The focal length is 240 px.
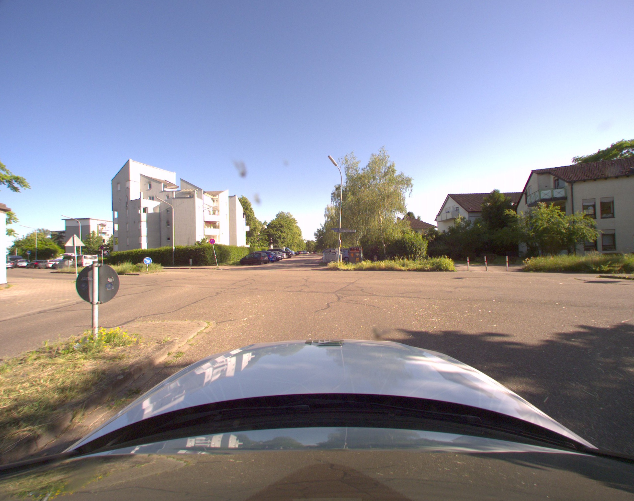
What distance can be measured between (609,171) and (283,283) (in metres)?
30.4

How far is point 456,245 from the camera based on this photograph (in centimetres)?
2944

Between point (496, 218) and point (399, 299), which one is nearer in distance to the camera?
point (399, 299)

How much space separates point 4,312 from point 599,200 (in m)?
37.2

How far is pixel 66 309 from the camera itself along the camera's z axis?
752 cm

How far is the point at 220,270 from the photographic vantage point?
22.6 m

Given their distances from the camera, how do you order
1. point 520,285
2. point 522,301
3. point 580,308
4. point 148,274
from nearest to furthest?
point 580,308 → point 522,301 → point 520,285 → point 148,274

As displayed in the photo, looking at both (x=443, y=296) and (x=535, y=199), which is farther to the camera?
(x=535, y=199)

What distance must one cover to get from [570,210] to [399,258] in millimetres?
15693

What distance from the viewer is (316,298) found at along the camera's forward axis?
25.0 ft

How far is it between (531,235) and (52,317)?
93.7 feet

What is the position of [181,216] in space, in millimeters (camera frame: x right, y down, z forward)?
(-25936, -5938, 43965)

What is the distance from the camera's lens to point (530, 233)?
20.0 metres

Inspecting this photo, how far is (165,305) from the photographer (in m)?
7.25

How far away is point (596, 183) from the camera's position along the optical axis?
20.9 meters

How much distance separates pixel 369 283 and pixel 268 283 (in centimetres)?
489

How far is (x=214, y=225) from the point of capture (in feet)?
157

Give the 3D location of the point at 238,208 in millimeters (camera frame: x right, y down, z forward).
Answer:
(-22054, -10729, 63186)

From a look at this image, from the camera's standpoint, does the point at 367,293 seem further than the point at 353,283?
No

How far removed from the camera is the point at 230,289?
397 inches

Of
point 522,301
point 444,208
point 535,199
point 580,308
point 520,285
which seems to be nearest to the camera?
point 580,308

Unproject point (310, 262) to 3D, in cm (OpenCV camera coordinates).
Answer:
(-128, 157, 2838)

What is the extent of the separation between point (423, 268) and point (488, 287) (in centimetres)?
837
